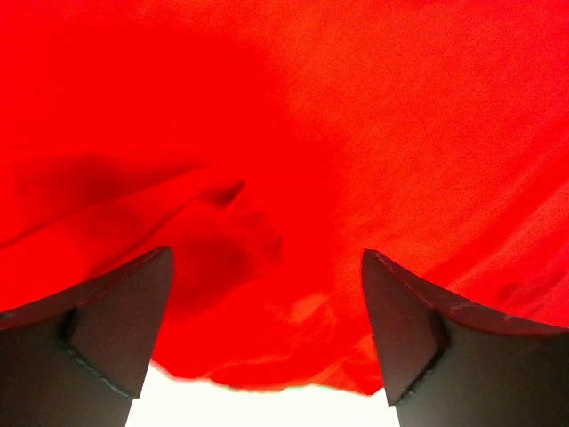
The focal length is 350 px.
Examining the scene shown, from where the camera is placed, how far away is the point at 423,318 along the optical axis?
0.276 ft

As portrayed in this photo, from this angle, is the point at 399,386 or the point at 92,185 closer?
the point at 399,386

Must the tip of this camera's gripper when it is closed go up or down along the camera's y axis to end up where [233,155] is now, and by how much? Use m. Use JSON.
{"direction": "up", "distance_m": 0.049}

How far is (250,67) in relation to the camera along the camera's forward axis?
16.7cm

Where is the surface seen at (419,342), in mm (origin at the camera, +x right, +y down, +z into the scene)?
(35, 32, 87)

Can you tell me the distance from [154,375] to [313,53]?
22.5 centimetres

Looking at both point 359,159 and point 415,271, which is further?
point 415,271

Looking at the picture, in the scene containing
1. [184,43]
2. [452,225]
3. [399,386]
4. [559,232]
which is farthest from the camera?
[559,232]

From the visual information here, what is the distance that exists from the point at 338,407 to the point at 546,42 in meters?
0.332

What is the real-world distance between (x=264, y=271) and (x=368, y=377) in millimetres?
168

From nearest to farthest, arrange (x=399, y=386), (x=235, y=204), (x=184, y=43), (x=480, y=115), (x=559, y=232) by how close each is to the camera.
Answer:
1. (x=399, y=386)
2. (x=184, y=43)
3. (x=235, y=204)
4. (x=480, y=115)
5. (x=559, y=232)

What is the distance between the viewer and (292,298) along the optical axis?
244mm

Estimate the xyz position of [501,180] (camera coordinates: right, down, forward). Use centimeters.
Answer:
(17.0, -2.8, 26.2)

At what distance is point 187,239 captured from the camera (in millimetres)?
199

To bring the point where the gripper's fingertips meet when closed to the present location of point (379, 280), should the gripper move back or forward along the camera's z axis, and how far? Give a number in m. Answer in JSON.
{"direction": "back", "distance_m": 0.027}

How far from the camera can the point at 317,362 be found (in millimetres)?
280

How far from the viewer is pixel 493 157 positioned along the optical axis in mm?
249

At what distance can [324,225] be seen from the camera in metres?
0.227

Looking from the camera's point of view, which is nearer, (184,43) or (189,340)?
(184,43)

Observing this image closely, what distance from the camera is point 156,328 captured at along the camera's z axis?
0.423 feet

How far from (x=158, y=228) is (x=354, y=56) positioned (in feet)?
0.454

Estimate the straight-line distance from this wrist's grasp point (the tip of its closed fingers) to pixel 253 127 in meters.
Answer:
0.071

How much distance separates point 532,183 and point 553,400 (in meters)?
0.289

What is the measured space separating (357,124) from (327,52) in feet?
0.145

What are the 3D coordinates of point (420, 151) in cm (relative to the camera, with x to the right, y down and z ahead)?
(9.2, -4.2, 22.5)

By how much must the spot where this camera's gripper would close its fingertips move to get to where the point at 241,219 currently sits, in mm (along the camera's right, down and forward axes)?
(-16, -15, 56)

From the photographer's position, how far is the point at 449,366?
0.071 metres
